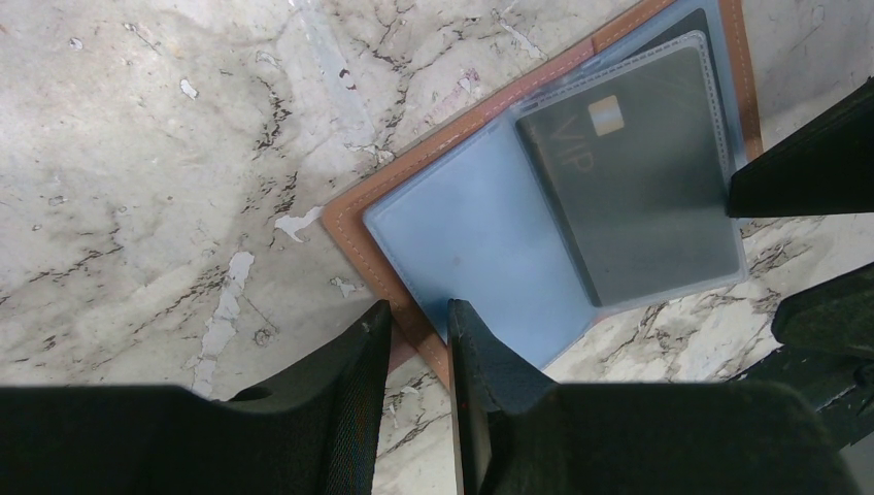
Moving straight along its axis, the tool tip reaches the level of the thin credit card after 44 millimeters.
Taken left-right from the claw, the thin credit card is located 70 millimeters to the right.
